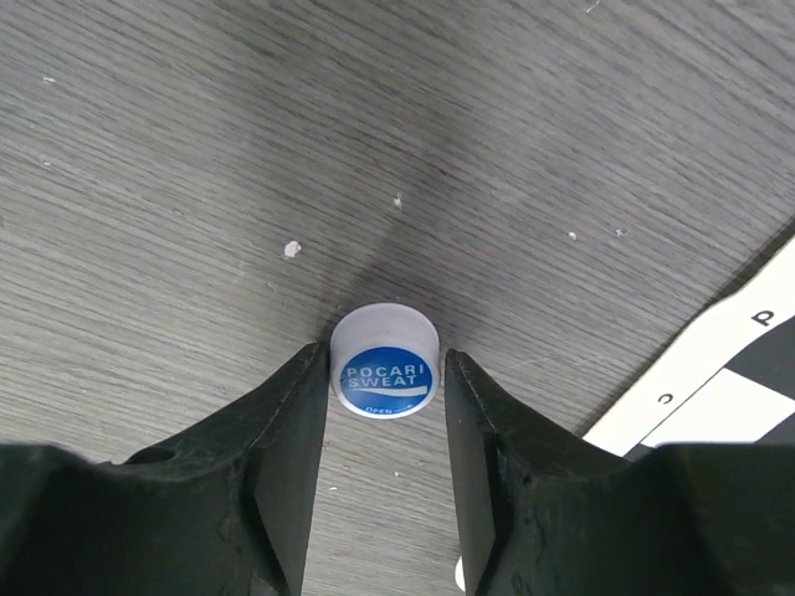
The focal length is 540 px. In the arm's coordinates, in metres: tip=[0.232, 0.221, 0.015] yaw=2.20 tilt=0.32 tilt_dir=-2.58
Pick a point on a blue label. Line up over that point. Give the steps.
Blue label: at (385, 378)
Going straight down, the gripper lands at: (383, 360)
Gap right in the picture ≈ 0.000 m
Gap up in the picture ≈ 0.004 m
Picture right, in the arm's axes = (cos(yaw), sin(yaw)) = (cos(2.20), sin(2.20)) = (-0.589, 0.808)
Picture up, in the arm's axes = (-sin(yaw), cos(yaw)) = (-0.808, -0.589)
Move = gap right × picture right + gap up × picture up = 0.000 × (-0.589, 0.808) + 0.004 × (-0.808, -0.589) = (-0.003, -0.002) m
Target = tip + move = (0.232, 0.221) + (-0.003, -0.002) = (0.229, 0.219) m
Length of the move = √((-0.003)² + (-0.002)²) = 0.004 m
Lined up to begin with (within 0.02 m)? 0.004 < 0.02, so yes
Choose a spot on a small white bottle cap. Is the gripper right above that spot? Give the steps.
Small white bottle cap: at (385, 338)
Going straight down, the gripper lands at: (383, 360)
Gap right in the picture ≈ 0.001 m
Gap up in the picture ≈ 0.013 m
Picture right, in the arm's axes = (cos(yaw), sin(yaw)) = (cos(2.20), sin(2.20)) = (-0.589, 0.808)
Picture up, in the arm's axes = (-sin(yaw), cos(yaw)) = (-0.808, -0.589)
Move = gap right × picture right + gap up × picture up = 0.001 × (-0.589, 0.808) + 0.013 × (-0.808, -0.589) = (-0.011, -0.007) m
Target = tip + move = (0.232, 0.221) + (-0.011, -0.007) = (0.221, 0.214) m
Length of the move = √((-0.011)² + (-0.007)²) = 0.013 m
Lined up (within 0.02 m)? 0.013 < 0.02, so yes
